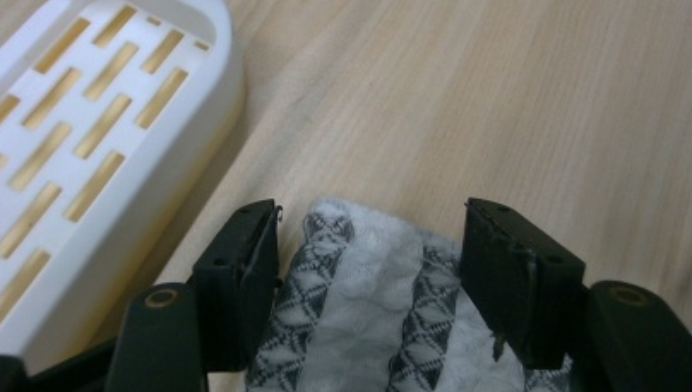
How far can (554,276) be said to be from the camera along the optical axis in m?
0.065

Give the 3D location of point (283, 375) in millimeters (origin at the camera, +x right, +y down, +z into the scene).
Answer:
(-16, 46, 94)

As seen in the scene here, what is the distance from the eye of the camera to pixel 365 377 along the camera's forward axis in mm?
97

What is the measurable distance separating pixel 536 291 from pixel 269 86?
102 millimetres

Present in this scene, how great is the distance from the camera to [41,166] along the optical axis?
0.333 feet

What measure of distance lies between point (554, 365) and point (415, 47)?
11.2cm

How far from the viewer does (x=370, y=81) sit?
0.132 m

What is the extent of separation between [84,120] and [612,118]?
0.579ft

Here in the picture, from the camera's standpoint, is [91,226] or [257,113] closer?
[91,226]

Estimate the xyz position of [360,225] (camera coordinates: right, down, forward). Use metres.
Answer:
(0.004, 0.008, 0.108)

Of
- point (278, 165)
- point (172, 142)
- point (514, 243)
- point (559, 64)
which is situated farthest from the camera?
point (559, 64)

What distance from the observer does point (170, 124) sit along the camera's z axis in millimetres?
96

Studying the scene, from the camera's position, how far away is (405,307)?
103 mm

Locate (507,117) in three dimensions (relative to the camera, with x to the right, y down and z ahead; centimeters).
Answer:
(5.8, -2.8, 13.3)

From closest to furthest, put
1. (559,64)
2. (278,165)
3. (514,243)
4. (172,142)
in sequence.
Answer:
1. (514,243)
2. (172,142)
3. (278,165)
4. (559,64)

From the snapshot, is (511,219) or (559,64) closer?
(511,219)

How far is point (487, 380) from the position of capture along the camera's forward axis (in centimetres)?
10.3

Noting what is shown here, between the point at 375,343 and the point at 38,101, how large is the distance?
0.388ft

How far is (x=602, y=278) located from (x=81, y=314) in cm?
15.0

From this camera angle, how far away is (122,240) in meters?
0.093

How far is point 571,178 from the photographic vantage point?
12.8cm

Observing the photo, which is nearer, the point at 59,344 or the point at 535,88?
the point at 59,344
